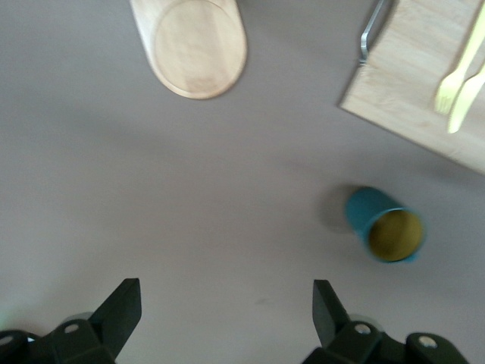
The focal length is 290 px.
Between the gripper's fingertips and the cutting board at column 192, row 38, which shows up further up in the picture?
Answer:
the cutting board at column 192, row 38
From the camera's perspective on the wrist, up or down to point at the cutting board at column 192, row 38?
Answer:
up
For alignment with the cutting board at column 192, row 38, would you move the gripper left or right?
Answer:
left
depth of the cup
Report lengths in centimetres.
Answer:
44.5
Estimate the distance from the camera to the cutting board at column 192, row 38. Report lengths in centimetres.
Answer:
40.2
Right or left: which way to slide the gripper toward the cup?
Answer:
right
